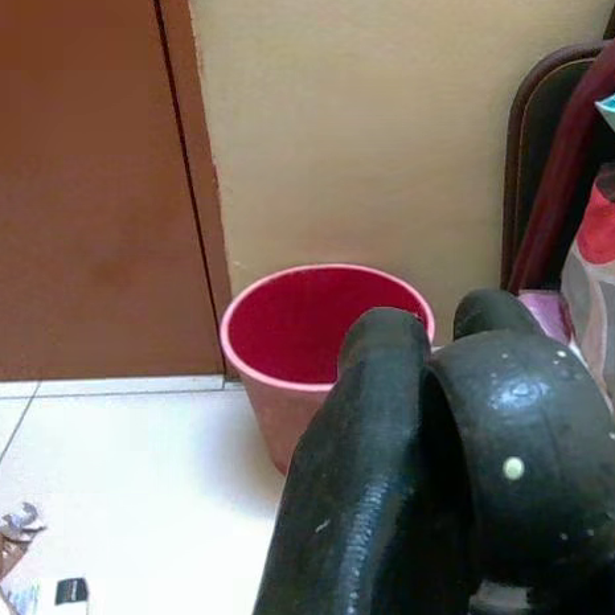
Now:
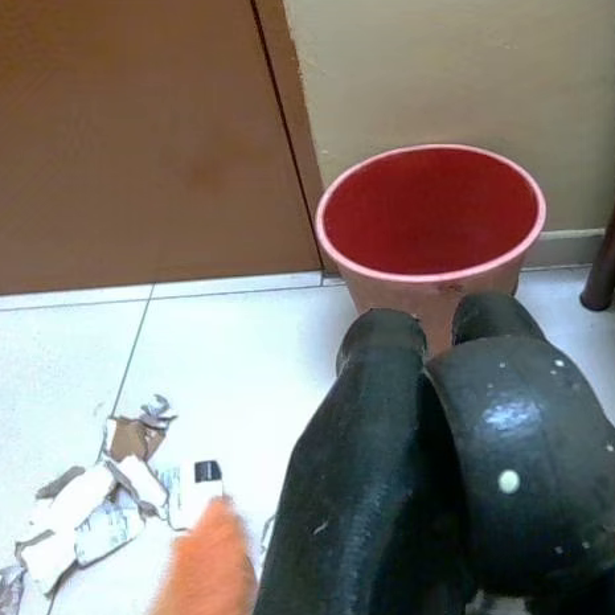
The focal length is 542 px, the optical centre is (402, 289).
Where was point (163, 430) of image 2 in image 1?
[26, 544]
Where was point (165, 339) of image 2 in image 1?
[45, 441]
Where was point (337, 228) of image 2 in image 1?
[241, 336]
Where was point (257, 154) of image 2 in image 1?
[169, 260]
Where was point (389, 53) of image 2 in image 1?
[302, 185]
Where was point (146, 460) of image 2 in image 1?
out of view
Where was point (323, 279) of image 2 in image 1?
[224, 383]
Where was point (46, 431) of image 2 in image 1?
out of view
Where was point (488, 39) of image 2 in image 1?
[388, 181]
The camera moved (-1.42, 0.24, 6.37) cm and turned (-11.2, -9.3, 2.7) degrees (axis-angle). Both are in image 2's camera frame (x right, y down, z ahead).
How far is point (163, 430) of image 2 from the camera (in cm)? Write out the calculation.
Match in image 1: (26, 544)
Lens distortion: small
Corrected for the turn = (26, 544) rotated by (11.2, 9.3, -2.7) degrees = (171, 421)
Shift in y = 421 - 430 = -9 px, too small to triangulate
Depth ~ 83.4 cm
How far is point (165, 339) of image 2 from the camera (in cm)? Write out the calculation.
Match in image 1: (45, 441)
Lens distortion: small
Corrected for the turn = (45, 441) rotated by (11.2, 9.3, -2.7) degrees = (174, 336)
Shift in x = 174 - 165 = 9 px, too small to triangulate
Depth ~ 94.4 cm
